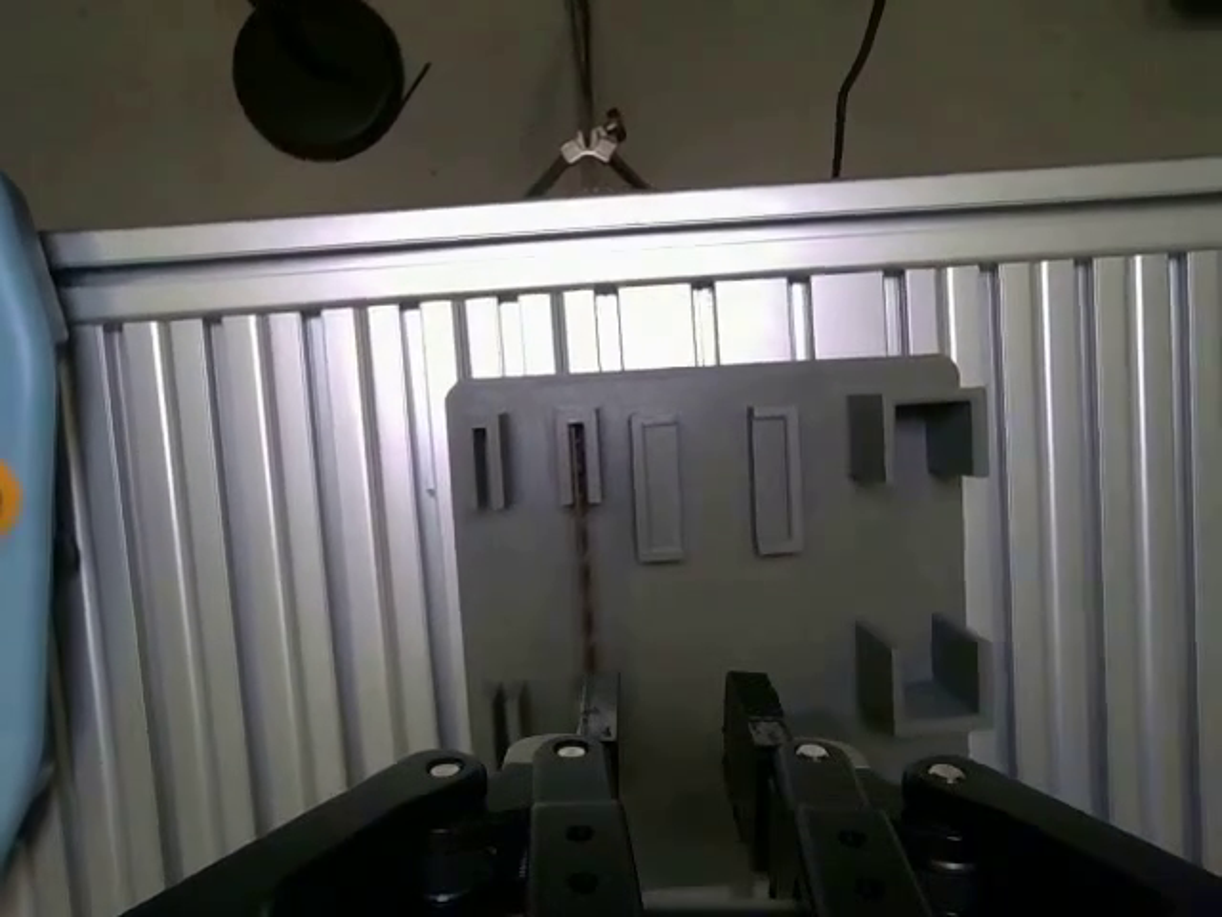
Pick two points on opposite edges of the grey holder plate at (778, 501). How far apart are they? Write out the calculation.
Real size ~ 20.5 cm
Edges: (464, 639), (964, 611)
Size in pixels = sqrt((964 - 464)**2 + (639 - 611)**2) = 501 px
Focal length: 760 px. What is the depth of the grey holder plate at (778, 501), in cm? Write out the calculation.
Distance = focal length * real size / size in pixels = 760 * 20.5 / 501 = 31.1 cm
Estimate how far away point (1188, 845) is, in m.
0.324
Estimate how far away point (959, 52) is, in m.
1.104
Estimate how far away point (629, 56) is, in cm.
107.4
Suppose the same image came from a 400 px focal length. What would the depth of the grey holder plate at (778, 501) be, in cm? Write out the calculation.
Distance = focal length * real size / size in pixels = 400 * 20.5 / 501 = 16.4 cm
